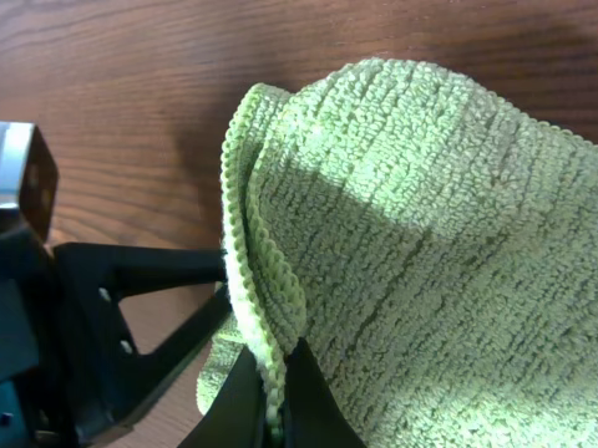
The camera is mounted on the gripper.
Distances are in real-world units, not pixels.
1. Now find how far the point at (x=80, y=365) is from the point at (x=90, y=266).
35 mm
2. Depth estimate for the point at (x=80, y=365), please.
127 mm
3. Which sits closer to the camera, the point at (x=310, y=20) or the point at (x=469, y=71), in this frame?
the point at (x=469, y=71)
4. How far off is the point at (x=553, y=92) from the point at (x=214, y=117)?
176 mm
5. how far apart the point at (x=310, y=20) and the point at (x=191, y=51)
92 mm
